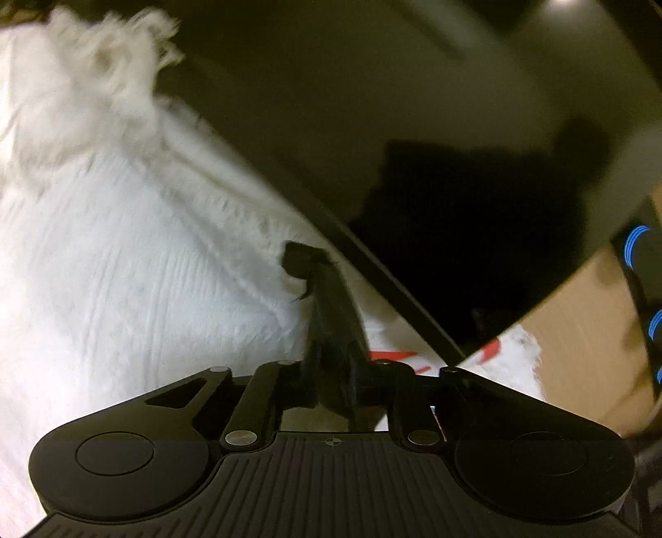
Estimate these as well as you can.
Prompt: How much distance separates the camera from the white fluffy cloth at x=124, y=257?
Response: 14.6 cm

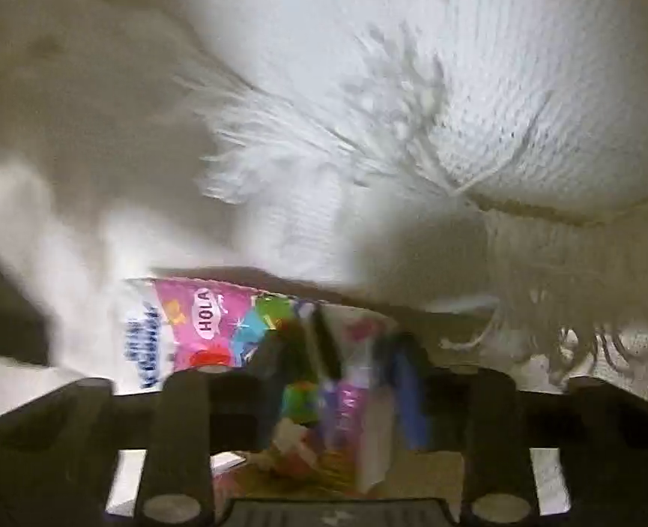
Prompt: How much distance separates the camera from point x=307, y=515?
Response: 6.0 cm

